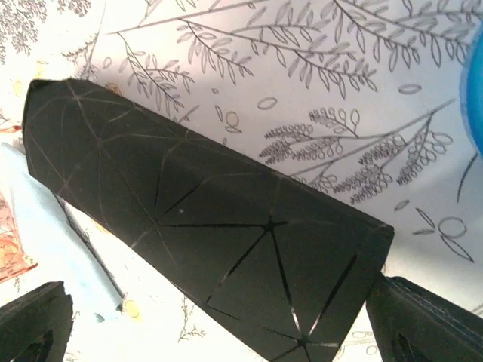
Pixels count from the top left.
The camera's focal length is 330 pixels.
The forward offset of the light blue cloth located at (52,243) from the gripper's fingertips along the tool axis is 3.9 inches.
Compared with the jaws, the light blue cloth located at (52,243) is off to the left.
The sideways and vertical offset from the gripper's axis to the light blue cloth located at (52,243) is 4.5 inches left and 2.1 inches down.
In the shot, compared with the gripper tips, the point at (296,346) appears lower.
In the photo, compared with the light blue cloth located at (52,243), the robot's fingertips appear lower.
